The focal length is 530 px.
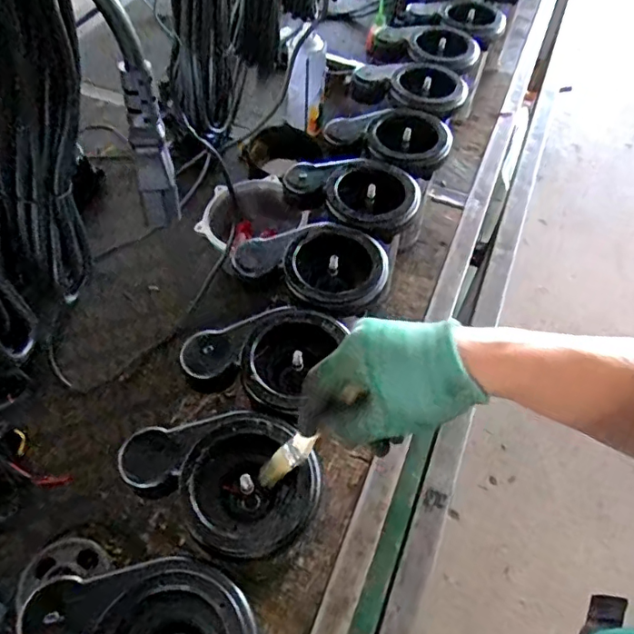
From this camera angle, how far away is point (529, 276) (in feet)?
5.42

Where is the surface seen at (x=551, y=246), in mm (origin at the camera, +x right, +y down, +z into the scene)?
(807, -242, 1823)

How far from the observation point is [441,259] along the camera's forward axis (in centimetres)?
82.4

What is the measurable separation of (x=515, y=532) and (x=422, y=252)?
36.93 inches

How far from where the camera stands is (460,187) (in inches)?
36.81

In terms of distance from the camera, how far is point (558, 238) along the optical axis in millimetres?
1864

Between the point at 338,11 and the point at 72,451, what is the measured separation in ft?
3.25

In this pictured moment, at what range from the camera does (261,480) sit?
46.3 centimetres

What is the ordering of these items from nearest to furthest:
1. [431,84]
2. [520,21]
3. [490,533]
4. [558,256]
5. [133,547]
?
[133,547]
[431,84]
[520,21]
[490,533]
[558,256]

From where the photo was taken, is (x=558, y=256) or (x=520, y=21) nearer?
(x=520, y=21)

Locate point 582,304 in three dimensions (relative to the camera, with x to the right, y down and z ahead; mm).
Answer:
(851, -39, 1699)

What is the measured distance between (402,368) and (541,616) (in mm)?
1220

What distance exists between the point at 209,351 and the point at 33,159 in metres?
0.23

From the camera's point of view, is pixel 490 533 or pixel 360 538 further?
pixel 490 533

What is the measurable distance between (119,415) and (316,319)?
30.8 centimetres

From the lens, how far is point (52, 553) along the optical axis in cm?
55.6

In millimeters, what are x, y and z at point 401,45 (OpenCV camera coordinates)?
(133, -425, 832)

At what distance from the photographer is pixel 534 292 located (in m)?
1.62

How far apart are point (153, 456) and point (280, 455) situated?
0.11 meters

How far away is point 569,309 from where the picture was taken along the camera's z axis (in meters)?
1.66

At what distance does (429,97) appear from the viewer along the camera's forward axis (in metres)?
0.76

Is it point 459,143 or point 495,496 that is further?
point 495,496

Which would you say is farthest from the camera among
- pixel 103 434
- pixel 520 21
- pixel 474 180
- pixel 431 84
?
pixel 520 21
